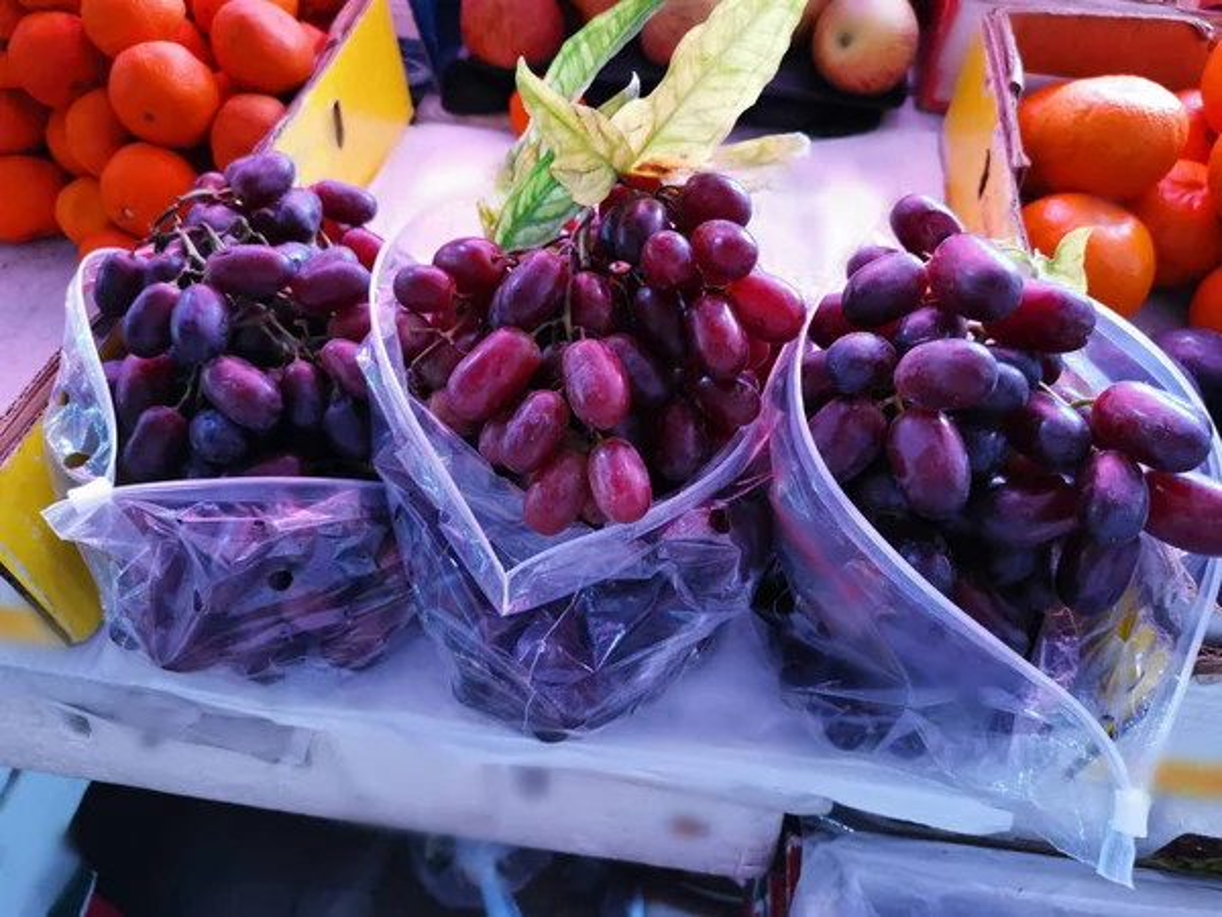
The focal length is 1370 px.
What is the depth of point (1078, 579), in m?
0.349
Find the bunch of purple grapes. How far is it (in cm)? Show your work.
Location: (601, 347)
Edges: (422, 400), (789, 286)
Span in pixels = √((789 − 422)² + (400 − 286)²) = 384 px
Actual span ≈ 10.0 cm
Depth = focal length × actual span ÷ span in pixels = 1370 × 10.0 ÷ 384 = 35.7 cm
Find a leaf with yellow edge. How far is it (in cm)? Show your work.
Location: (575, 139)
Edges: (518, 62), (612, 186)
Span in pixels = √((612 − 518)² + (186 − 62)²) = 156 px
Actual span ≈ 4.1 cm
Depth = focal length × actual span ÷ span in pixels = 1370 × 4.1 ÷ 156 = 36.0 cm
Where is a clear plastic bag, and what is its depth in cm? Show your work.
Location: (565, 583)
Edges: (369, 388), (691, 657)
Span in pixels = √((691 − 369)² + (657 − 388)²) = 420 px
Actual span ≈ 11.7 cm
Depth = focal length × actual span ÷ span in pixels = 1370 × 11.7 ÷ 420 = 38.2 cm
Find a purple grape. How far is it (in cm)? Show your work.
Location: (1151, 426)
Edges: (1094, 406), (1208, 447)
Span in pixels = √((1208 − 1094)² + (447 − 406)²) = 121 px
Actual span ≈ 3.0 cm
Depth = focal length × actual span ÷ span in pixels = 1370 × 3.0 ÷ 121 = 34.0 cm
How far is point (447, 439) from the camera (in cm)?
36.6
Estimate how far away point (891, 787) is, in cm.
42.5
